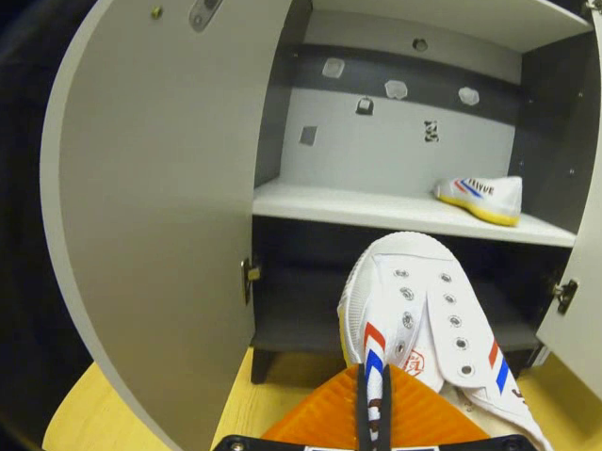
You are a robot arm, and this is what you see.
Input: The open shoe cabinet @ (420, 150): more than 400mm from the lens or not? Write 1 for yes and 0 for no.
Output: 1
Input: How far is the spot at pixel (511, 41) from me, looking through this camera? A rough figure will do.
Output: 422mm
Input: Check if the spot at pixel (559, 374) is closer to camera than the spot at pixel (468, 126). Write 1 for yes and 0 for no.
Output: 1
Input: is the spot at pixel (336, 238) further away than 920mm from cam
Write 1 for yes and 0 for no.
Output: 0
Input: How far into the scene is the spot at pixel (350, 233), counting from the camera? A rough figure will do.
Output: 574mm
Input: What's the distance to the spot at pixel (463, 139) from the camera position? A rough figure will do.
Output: 512mm
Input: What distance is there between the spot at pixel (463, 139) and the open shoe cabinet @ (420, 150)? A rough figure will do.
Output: 94mm
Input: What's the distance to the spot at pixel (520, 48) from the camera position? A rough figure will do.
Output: 426mm
